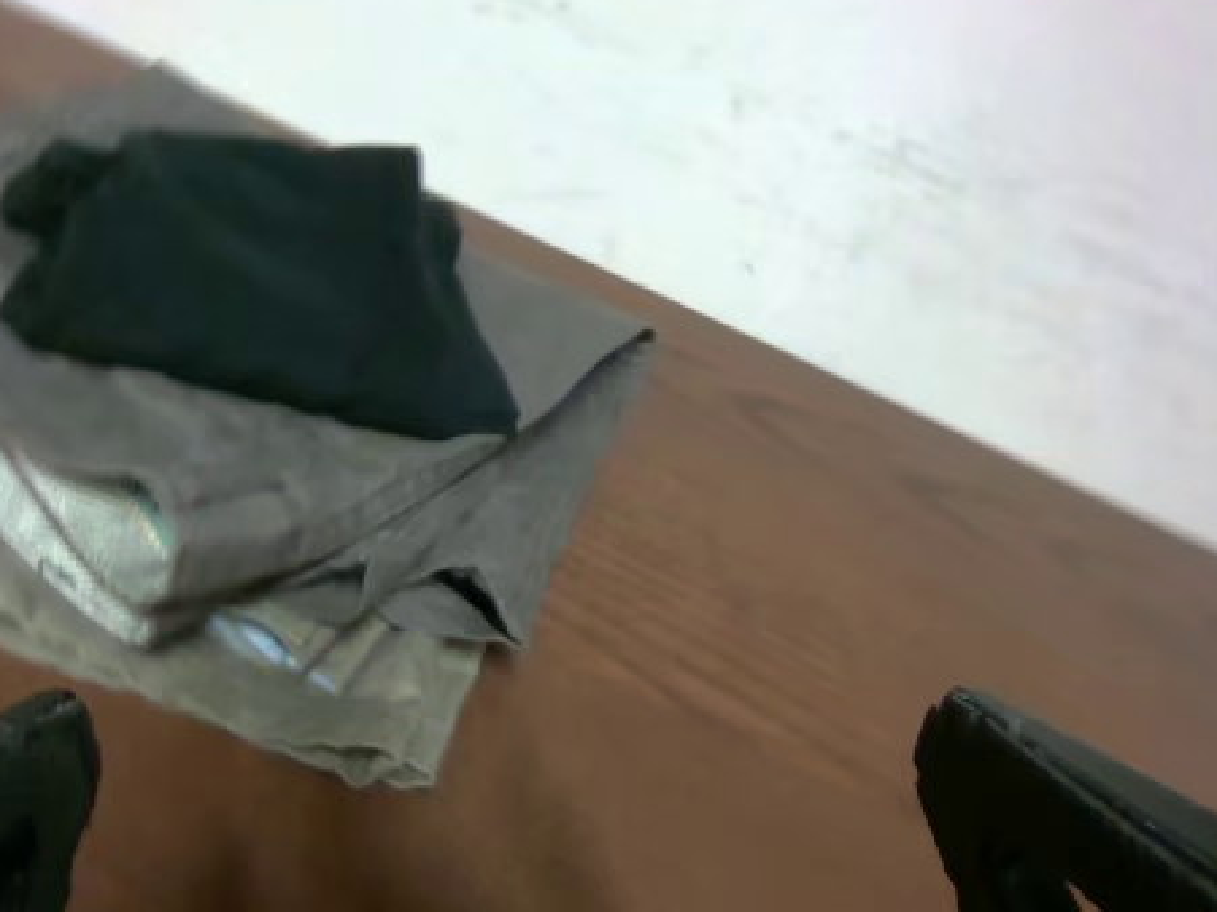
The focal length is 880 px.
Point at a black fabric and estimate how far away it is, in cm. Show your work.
Pixel: (241, 268)
Edge pixels: (29, 266), (465, 297)
Size in pixels = √((465 - 29)² + (297 - 266)²) = 437 px
Actual size ≈ 15.6 cm
Depth = focal length × actual size / size in pixels = 880 × 15.6 / 437 = 31.4 cm
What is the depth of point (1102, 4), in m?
0.467
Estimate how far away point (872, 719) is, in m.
0.344
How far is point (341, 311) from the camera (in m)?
0.312
